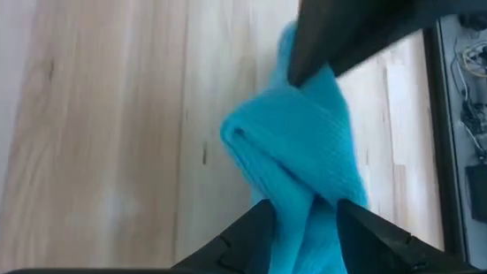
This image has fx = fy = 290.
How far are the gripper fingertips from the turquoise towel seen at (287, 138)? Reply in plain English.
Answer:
Straight-line range from the fingertips to the turquoise towel seen at (287, 138): 2.8 centimetres.
